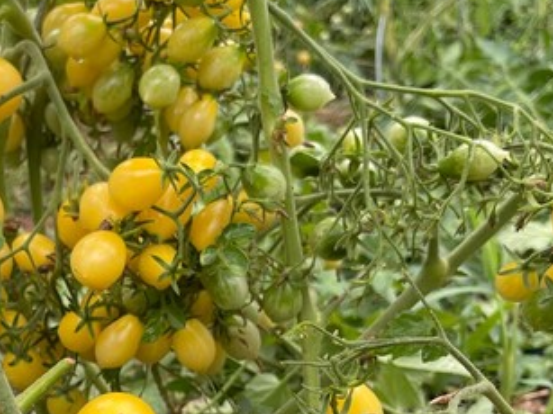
Prompt: The unripe green tomato near (472, 161) length?
Response: Approximately 26 millimeters

